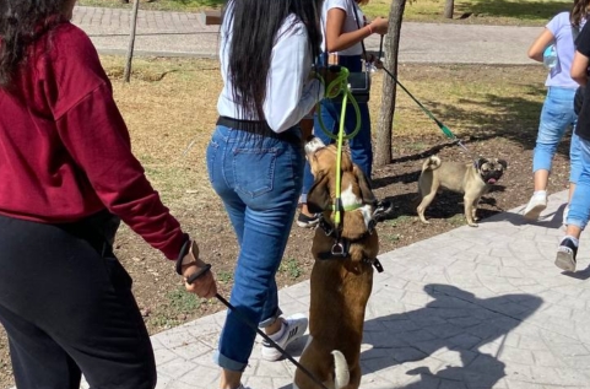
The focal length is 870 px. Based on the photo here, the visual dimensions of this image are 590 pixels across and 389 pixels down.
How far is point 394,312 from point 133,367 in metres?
2.72

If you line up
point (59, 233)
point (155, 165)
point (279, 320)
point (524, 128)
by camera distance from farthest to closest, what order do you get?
point (524, 128) → point (155, 165) → point (279, 320) → point (59, 233)

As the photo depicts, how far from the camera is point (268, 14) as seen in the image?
340 cm

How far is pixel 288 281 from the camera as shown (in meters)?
5.53

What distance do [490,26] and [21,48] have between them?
18.8 metres

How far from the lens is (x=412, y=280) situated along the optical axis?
5596mm

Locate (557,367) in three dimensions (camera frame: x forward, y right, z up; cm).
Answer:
(460, 134, -89)

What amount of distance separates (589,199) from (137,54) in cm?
850

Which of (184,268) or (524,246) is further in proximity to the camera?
(524,246)

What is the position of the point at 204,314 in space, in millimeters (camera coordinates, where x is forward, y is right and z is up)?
(4911, -514, -680)

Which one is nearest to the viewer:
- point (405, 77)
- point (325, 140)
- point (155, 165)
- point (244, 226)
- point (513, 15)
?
point (244, 226)

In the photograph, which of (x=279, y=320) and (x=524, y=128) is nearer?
(x=279, y=320)

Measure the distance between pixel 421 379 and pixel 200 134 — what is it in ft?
16.3

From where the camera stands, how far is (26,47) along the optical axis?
2.26 metres

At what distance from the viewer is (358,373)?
3589mm

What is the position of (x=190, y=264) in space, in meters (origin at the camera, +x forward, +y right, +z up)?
(2.64, -0.32, -0.21)

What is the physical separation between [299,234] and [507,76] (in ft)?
26.7

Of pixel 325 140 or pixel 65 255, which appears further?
pixel 325 140

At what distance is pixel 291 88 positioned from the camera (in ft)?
11.1

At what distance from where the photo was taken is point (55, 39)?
228 centimetres

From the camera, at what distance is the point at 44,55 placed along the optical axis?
226 cm

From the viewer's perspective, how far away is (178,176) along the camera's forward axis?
7427 mm

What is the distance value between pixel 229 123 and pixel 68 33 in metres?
1.30
